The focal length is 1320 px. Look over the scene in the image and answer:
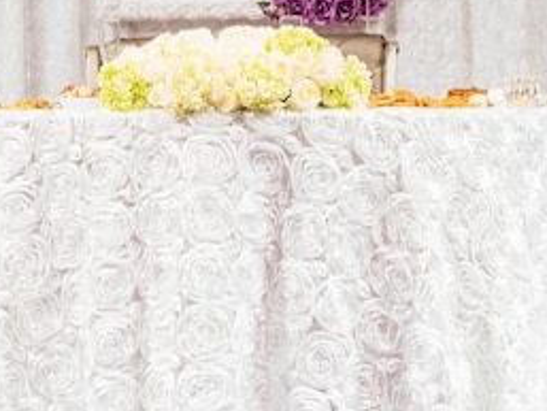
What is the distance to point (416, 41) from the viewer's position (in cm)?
606

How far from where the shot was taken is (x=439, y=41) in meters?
6.07

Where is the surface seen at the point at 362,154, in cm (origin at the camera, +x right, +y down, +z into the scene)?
(15, -9, 225)

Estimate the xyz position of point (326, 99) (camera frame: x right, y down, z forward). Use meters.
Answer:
(0.09, -0.19, 2.36)

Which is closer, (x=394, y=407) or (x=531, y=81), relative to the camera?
(x=394, y=407)

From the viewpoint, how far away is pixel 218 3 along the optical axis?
5.99 m

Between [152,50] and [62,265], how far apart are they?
16.2 inches

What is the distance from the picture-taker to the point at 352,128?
226 centimetres

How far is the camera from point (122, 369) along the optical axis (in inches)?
87.0

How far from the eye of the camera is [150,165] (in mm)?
2239

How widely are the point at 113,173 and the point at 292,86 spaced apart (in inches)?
13.3

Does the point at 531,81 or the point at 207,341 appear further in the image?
the point at 531,81

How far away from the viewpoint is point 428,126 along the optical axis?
2304mm

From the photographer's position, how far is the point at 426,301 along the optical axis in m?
2.23

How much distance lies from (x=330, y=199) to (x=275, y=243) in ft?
0.40

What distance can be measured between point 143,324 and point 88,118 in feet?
1.20

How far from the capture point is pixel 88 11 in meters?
6.06

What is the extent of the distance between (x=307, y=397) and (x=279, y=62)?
562mm

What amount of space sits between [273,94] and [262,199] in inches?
6.9

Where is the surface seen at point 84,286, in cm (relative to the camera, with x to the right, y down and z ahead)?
(-32, 14, 223)
